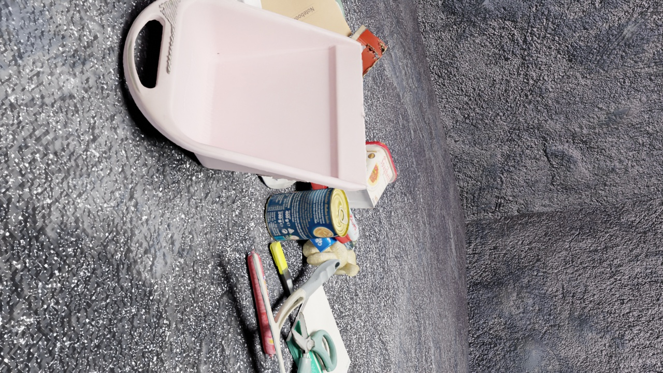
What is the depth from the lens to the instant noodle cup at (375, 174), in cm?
103.8
